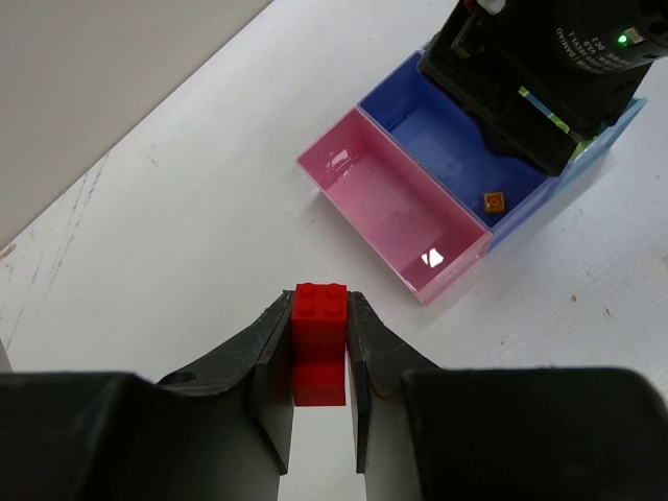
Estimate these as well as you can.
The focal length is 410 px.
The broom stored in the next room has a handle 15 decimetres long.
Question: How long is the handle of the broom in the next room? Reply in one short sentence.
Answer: The broom's handle is 15 decimetres long.

Question: Which would the camera see as farther away: the pink bin at pixel x=360, y=204 or the red brick at pixel x=318, y=350?
Answer: The pink bin

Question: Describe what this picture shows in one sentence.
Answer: A black gripper holds a red toy brick above a white surface, near a pink bin and a blue bin that has a small orange brick inside, with another black device at the upper right.

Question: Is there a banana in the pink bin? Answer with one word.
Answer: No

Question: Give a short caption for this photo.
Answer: Gripper holding a red toy brick

Question: Between the pink bin at pixel x=360, y=204 and the point at x=614, y=69, what's the distance?
Answer: 0.260 metres

Question: For this image, determine the depth of the point at x=392, y=364.
Answer: 0.081 metres

